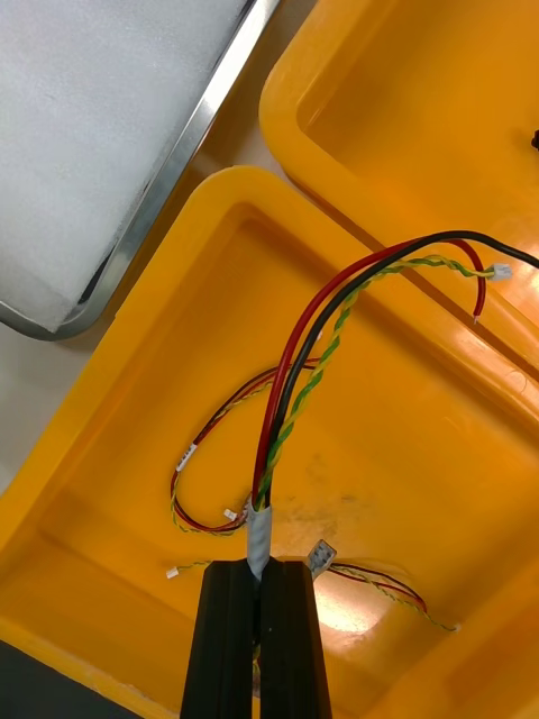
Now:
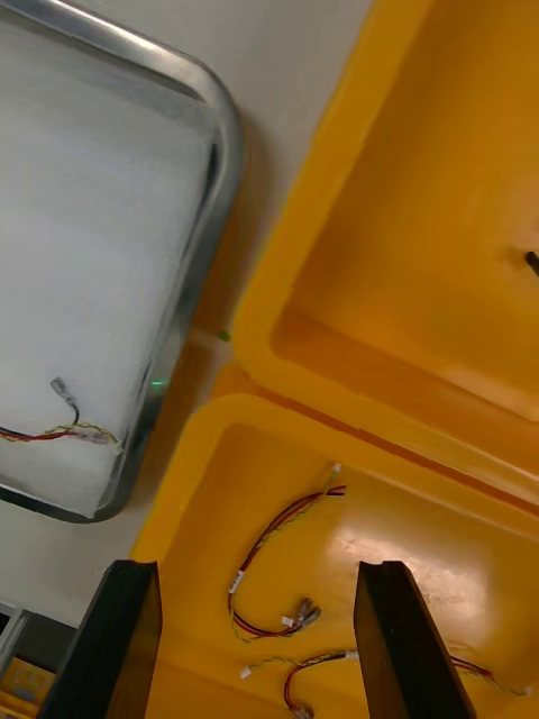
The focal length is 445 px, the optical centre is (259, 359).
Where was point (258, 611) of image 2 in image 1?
[201, 499]
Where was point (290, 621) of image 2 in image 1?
[233, 515]
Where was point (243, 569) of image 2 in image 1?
[196, 442]
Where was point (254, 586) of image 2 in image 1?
[203, 467]
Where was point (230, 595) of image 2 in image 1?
[176, 474]
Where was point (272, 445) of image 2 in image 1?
[257, 300]
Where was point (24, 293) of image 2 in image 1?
[40, 73]
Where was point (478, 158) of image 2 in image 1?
[507, 33]
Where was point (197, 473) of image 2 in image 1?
[190, 254]
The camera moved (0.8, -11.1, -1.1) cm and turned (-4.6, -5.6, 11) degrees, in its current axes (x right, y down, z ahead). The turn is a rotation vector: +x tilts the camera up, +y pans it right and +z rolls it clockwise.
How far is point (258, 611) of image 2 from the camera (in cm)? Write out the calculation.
Same point in image 1: (201, 499)
Lens distortion: small
With the camera's turn undone = (201, 499) rotated by (4.6, 5.6, -11) degrees = (269, 464)
Parallax in y = 464 - 611 = -147 px
Pixels from centre = 464 - 359 = 105 px
Depth = (focal length * move down - pixels from centre * move ahead) / parallax = (445 * (-11.1) - 105 * (-1.1)) / (-147) = (-4939.5 - (-115.5)) / (-147) = -4824 / (-147) = 32.8 cm
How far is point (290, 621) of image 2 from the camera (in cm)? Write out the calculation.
Same point in image 1: (233, 515)
Lens distortion: small
With the camera's turn undone = (233, 515) rotated by (4.6, 5.6, -11) degrees = (303, 474)
Parallax in y = 474 - 621 = -147 px
Pixels from centre = 474 - 359 = 115 px
Depth = (focal length * move down - pixels from centre * move ahead) / parallax = (445 * (-11.1) - 115 * (-1.1)) / (-147) = (-4939.5 - (-126.5)) / (-147) = -4813 / (-147) = 32.7 cm
